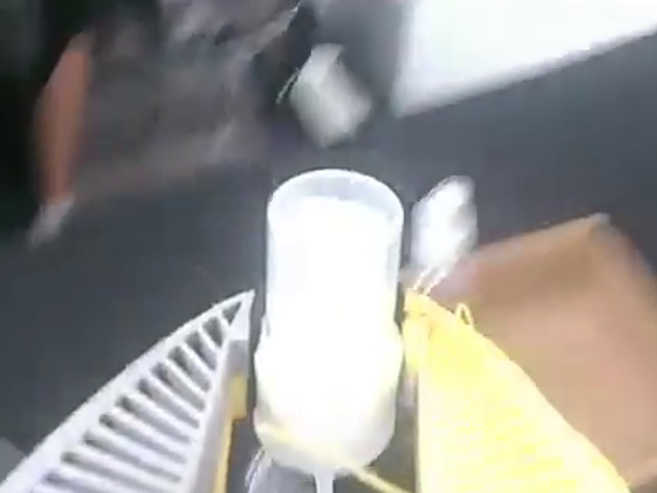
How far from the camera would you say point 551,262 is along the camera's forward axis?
54.0 centimetres

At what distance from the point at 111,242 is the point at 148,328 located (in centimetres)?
8.6

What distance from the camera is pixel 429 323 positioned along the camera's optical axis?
118mm

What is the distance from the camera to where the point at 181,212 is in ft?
1.94

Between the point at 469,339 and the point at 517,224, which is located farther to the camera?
the point at 517,224

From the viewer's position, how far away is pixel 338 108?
5.676 feet

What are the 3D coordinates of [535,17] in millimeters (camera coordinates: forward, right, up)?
(1130, 319, 353)

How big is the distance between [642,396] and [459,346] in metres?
0.41

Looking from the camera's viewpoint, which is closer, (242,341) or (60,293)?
(242,341)

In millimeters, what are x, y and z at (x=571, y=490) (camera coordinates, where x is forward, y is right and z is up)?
(84, 27, -27)

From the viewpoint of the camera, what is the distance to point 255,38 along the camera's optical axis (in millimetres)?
1749

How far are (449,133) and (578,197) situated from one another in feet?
0.41

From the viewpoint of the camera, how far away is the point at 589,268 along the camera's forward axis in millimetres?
541

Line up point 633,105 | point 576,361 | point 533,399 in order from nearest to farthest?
point 533,399
point 576,361
point 633,105

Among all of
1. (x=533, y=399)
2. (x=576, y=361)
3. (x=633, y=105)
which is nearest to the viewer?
(x=533, y=399)

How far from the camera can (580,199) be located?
594mm

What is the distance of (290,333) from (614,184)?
54.7cm

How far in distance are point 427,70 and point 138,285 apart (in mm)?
1070

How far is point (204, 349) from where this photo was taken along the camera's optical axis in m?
0.11

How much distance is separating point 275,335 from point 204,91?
5.286ft

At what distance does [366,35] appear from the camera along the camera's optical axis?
5.402ft

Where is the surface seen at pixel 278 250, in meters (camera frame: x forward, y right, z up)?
(0.110, -0.007, -0.001)
